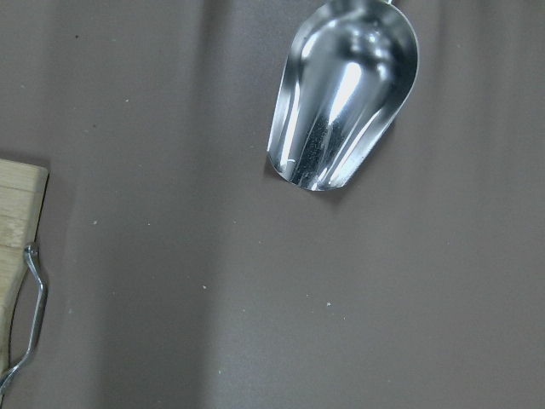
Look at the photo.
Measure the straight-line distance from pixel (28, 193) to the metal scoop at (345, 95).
25.6cm.

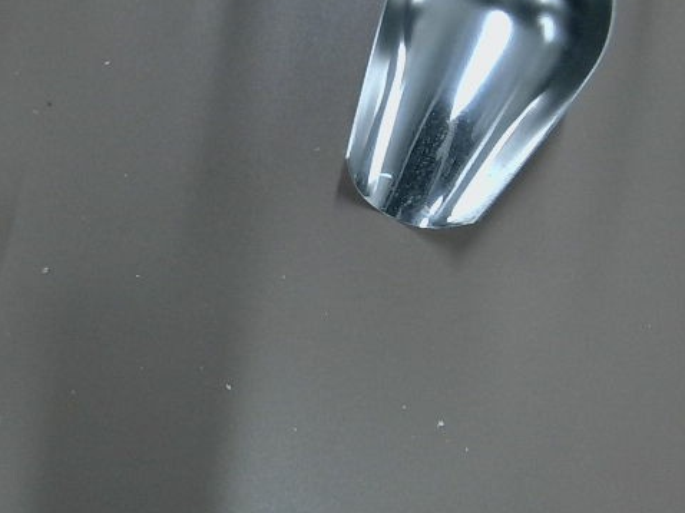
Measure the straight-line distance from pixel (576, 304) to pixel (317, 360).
12.9cm.

